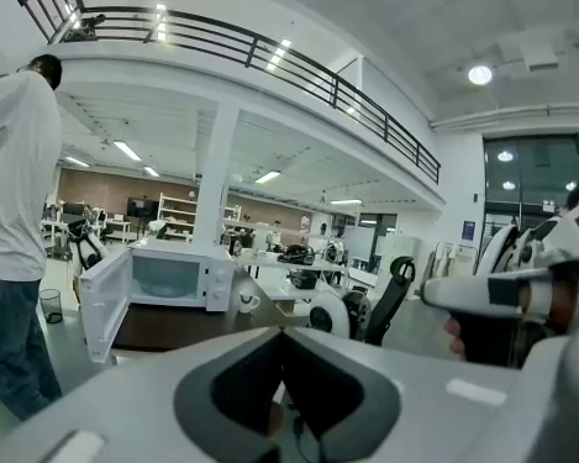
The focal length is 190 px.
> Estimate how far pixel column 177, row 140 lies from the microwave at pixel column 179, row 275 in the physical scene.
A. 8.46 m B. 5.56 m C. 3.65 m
C. 3.65 m
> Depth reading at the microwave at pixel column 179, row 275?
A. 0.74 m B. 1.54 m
A. 0.74 m
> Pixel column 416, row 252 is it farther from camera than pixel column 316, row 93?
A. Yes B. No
A. Yes
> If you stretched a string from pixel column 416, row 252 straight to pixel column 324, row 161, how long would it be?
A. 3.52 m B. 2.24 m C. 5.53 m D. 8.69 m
A. 3.52 m
